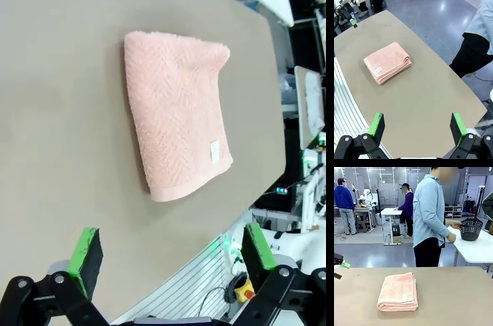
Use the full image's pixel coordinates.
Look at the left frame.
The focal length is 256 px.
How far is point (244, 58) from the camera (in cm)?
64.8
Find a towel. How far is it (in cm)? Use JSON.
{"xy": [177, 121], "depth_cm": 36.8}
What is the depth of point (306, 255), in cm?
75.4
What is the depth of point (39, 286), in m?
0.090
